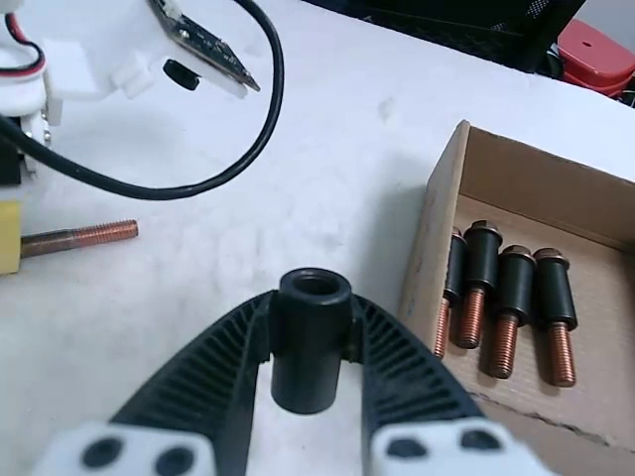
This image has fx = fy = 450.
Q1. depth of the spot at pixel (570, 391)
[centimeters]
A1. In camera coordinates, the spot at pixel (570, 391) has a depth of 21.4 cm.

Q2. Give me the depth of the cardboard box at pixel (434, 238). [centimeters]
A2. Measured from the camera, the cardboard box at pixel (434, 238) is 20.4 cm away.

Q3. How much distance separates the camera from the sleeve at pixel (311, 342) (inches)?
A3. The distance from the camera to the sleeve at pixel (311, 342) is 4.7 in.

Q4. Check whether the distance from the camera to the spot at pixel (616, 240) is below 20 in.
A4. yes

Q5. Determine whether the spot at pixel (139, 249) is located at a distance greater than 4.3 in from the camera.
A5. yes

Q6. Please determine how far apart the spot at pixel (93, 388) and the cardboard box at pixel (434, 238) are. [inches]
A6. From the spot at pixel (93, 388) to the cardboard box at pixel (434, 238) it is 6.1 in.

